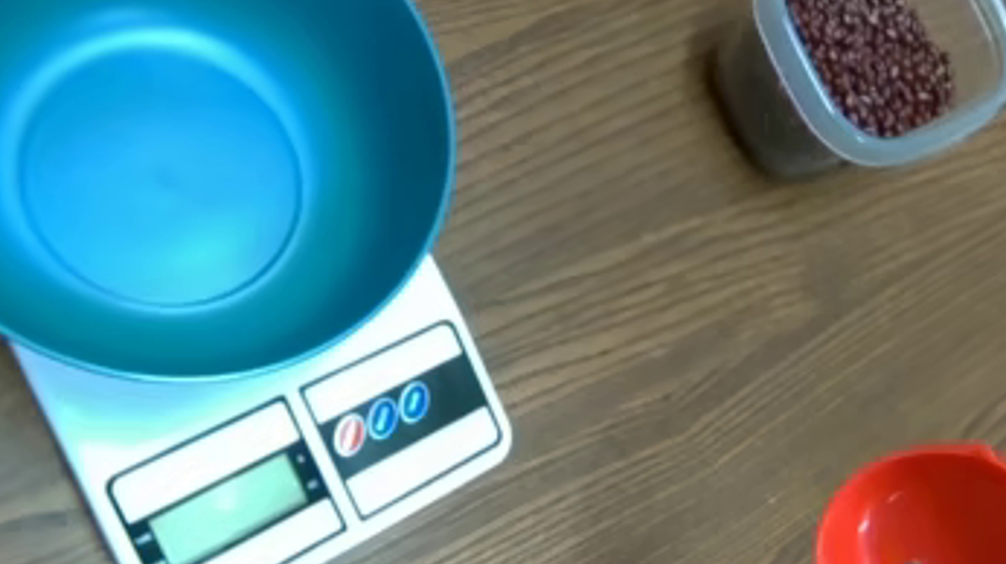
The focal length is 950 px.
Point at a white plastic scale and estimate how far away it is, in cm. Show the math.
Position in the image: (245, 475)
Edges: (88, 499), (464, 321)
Size in the image = sqrt((464 - 88)^2 + (499 - 321)^2) = 416 px
Physical size ≈ 15.1 cm
Distance from the camera = focal length * physical size / size in the image = 950 * 15.1 / 416 = 34.5 cm
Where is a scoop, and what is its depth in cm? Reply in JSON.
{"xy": [943, 507], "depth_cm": 24.7}
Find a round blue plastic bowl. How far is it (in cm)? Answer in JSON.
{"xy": [146, 103], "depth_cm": 33.0}
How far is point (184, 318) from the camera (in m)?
0.323
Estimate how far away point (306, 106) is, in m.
0.348
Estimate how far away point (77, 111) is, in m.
0.320
